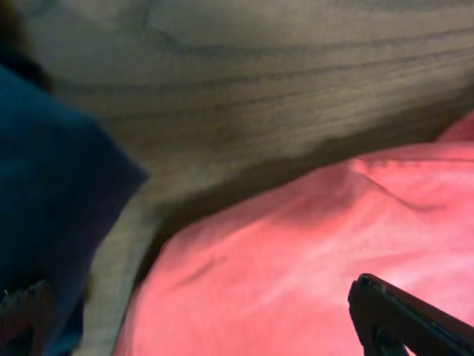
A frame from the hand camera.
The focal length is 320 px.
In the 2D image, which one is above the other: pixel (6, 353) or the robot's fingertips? the robot's fingertips
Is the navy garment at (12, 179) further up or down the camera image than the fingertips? up
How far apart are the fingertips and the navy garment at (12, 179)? approximately 6.4 centimetres
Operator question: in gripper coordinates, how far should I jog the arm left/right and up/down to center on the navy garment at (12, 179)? left 5.4 centimetres; up 3.1 centimetres
